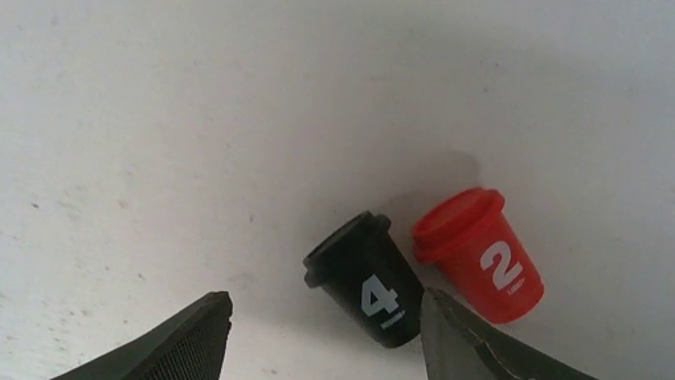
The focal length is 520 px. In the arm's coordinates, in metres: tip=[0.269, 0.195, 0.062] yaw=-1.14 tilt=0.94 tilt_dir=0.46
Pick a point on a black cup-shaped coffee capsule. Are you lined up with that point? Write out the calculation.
Black cup-shaped coffee capsule: pixel (358, 264)
Going straight down, the gripper lands at: (317, 299)
Gap right in the picture ~ 0.016 m
Gap up in the picture ~ 0.013 m
Picture right, in the arm's axes = (cos(yaw), sin(yaw)) = (cos(-1.14), sin(-1.14)) = (0.418, -0.909)
Picture up, in the arm's axes = (-sin(yaw), cos(yaw)) = (0.909, 0.418)
Move = gap right * picture right + gap up * picture up = 0.016 * (0.418, -0.909) + 0.013 * (0.909, 0.418) = (0.019, -0.009) m
Target = tip + move = (0.269, 0.195) + (0.019, -0.009) = (0.288, 0.186) m
Distance to move = sqrt(0.019**2 + (-0.009)**2) = 0.021 m
Lined up (within 0.02 m)? 0.021 >= 0.02, so no
